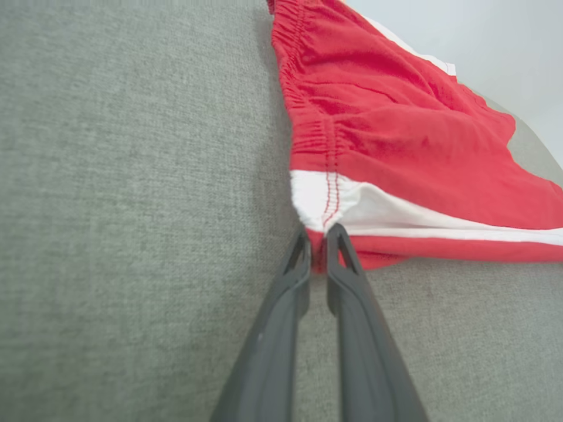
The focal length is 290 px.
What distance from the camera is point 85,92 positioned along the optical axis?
10.6 cm

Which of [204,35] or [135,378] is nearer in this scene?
[135,378]

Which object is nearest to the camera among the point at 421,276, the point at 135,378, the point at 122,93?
the point at 135,378

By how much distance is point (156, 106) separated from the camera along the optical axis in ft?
0.377

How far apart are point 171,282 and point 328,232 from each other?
0.167 ft

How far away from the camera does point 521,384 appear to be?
144mm

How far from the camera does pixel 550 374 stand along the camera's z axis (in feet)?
0.526

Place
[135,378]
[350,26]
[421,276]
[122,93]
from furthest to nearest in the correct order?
[350,26]
[421,276]
[122,93]
[135,378]

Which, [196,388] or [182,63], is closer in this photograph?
[196,388]

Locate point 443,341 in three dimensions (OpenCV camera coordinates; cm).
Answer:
(7.6, 6.2, 12.9)

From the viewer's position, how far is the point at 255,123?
0.132m

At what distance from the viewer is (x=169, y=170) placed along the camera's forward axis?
10.6 centimetres

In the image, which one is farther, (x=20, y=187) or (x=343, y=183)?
(x=343, y=183)

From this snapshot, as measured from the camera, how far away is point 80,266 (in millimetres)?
84

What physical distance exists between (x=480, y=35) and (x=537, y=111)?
1.200 feet

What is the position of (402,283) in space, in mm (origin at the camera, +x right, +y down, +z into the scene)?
(56, 34, 130)

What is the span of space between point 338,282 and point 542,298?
209 mm

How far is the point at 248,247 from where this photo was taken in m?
0.106

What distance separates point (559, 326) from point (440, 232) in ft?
0.505

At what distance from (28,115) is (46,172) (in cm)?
2.2

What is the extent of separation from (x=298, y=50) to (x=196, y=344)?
150 mm

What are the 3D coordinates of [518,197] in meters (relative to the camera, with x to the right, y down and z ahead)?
(0.176, -0.009, 0.194)

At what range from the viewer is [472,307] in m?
0.147
